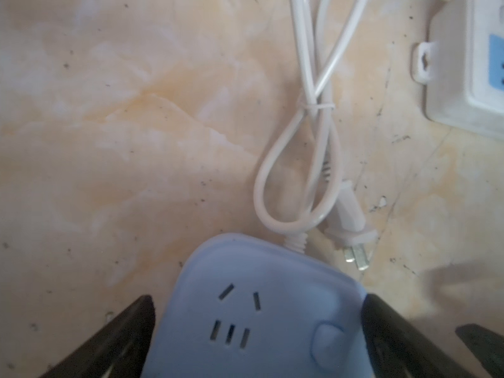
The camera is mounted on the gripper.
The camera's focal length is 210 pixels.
(1) If the picture stays fixed, which way must the frame move to put the plug at pixel 350,225 in the centre, right or left?
Solution: Right
(2) Is it true that the plug at pixel 350,225 is anywhere but the left half of the image?
Solution: Yes
